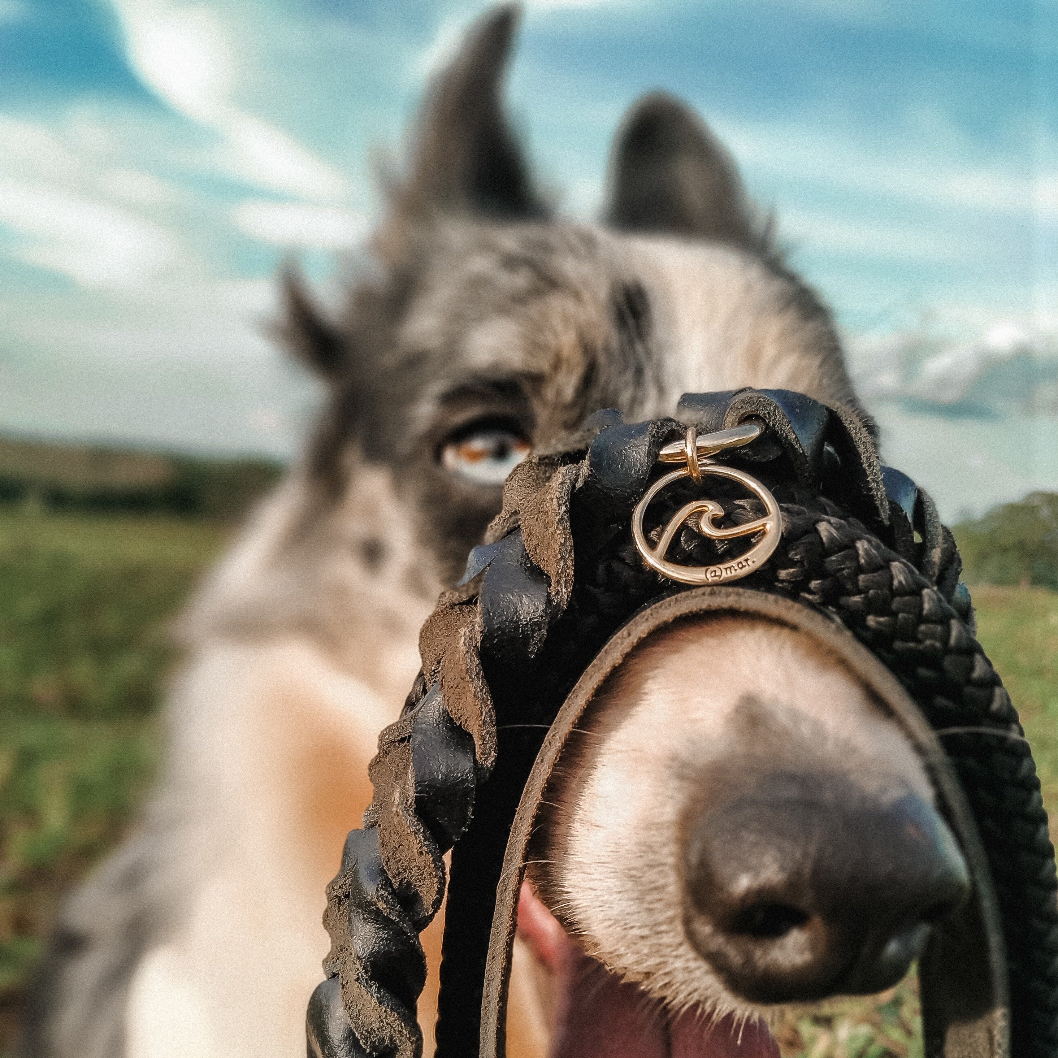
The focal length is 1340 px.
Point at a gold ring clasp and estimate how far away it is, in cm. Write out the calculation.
Location: (708, 509)
Endpoints: (699, 583), (718, 430)
Apparent span = √((718 - 699)² + (583 - 430)²) = 154 px
Physical span ≈ 2.0 cm
Depth = focal length × physical span / apparent span = 1340 × 2.0 / 154 = 17.4 cm
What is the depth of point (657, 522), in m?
0.18
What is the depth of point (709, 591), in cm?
17.6
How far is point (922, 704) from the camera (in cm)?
17.9
